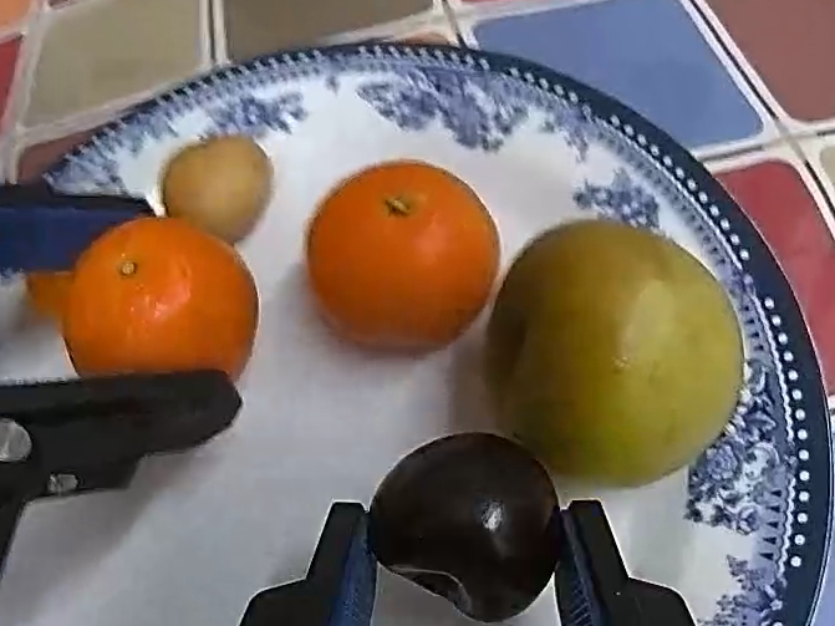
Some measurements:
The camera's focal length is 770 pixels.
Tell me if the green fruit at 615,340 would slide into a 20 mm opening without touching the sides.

no

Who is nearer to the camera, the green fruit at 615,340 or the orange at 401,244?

the green fruit

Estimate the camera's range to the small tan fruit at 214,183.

171 mm

